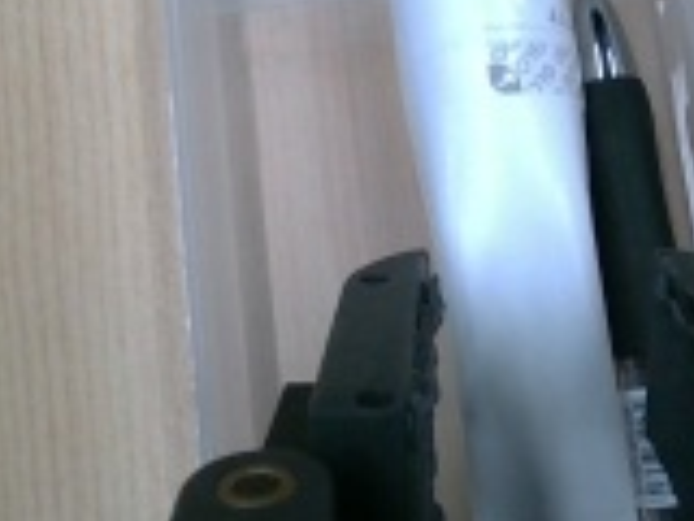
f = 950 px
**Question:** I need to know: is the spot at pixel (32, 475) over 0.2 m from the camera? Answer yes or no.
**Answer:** no

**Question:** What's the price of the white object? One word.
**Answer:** Unknown

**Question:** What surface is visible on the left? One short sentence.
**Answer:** It is a light, wood-grained surface.

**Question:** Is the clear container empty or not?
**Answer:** Not empty

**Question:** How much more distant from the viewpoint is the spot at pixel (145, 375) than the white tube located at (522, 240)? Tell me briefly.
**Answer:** My estimate is 0.049 m.

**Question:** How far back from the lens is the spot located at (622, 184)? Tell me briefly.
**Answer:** It's about 0.104 m away.

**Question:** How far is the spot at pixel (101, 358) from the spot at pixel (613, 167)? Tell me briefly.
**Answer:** I'd say 0.080 m.

